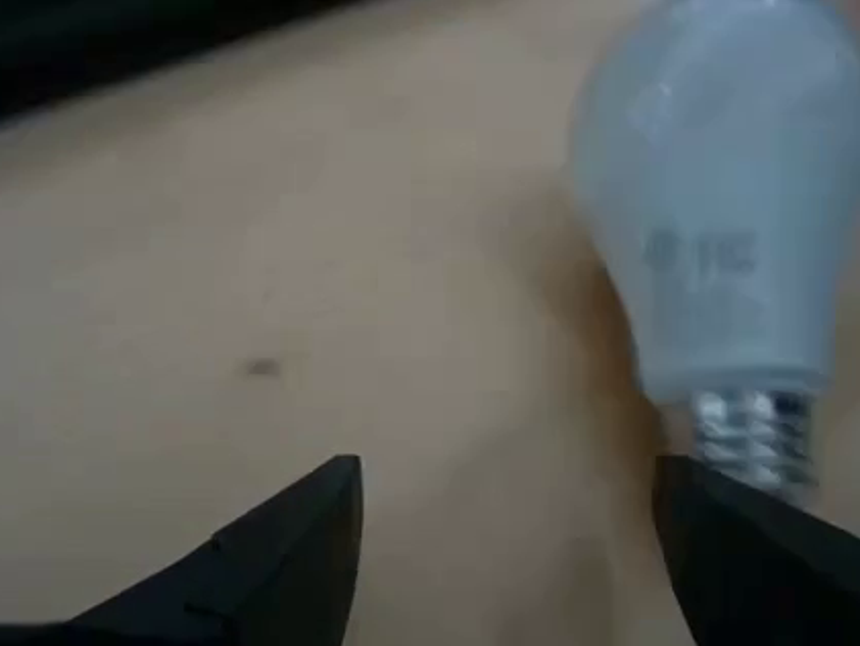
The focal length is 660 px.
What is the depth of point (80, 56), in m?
0.175
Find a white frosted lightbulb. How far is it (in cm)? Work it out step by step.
Position in the image: (726, 113)
Edge pixels: (576, 200), (844, 257)
Span in the image = √((844 − 576)² + (257 − 200)²) = 274 px
Actual span ≈ 5.3 cm
Distance from the camera = focal length × actual span ÷ span in the image = 660 × 5.3 ÷ 274 = 12.8 cm
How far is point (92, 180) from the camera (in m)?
0.159
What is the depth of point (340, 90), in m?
0.191
